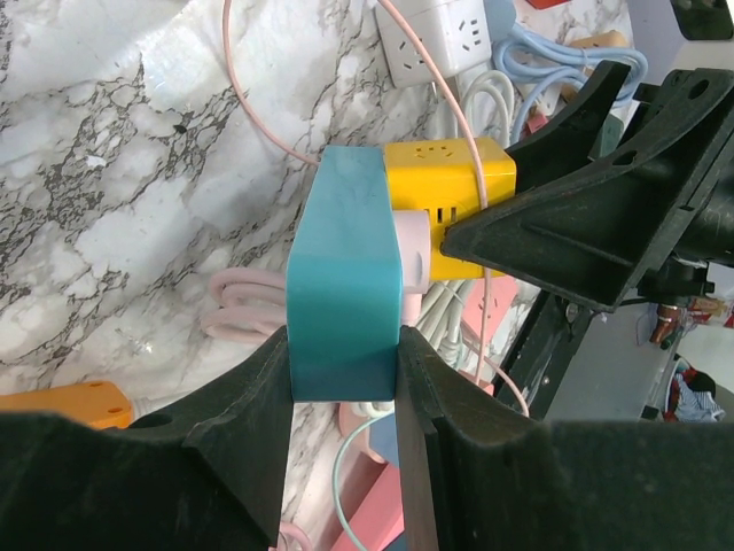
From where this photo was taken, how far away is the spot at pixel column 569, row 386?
approx. 633 millimetres
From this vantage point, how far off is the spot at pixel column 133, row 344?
approx. 238 millimetres
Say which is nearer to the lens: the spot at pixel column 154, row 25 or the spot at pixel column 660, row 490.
the spot at pixel column 660, row 490
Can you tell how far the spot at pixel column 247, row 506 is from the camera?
approx. 78 millimetres
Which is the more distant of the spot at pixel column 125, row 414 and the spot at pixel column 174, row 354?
the spot at pixel column 174, row 354
